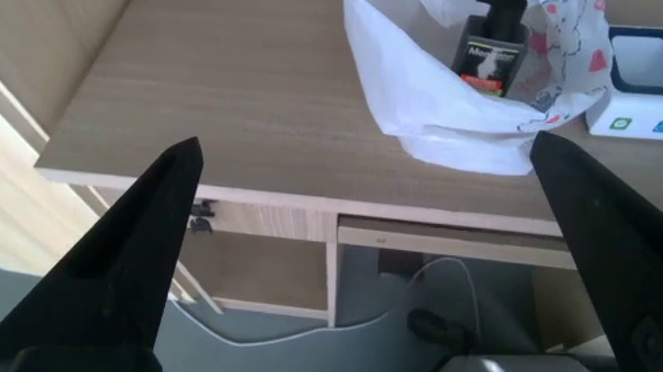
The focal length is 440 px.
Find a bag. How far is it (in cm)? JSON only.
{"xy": [431, 68], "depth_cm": 35.1}
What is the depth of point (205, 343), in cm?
102.5
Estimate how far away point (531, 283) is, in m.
1.10
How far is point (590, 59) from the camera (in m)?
0.43
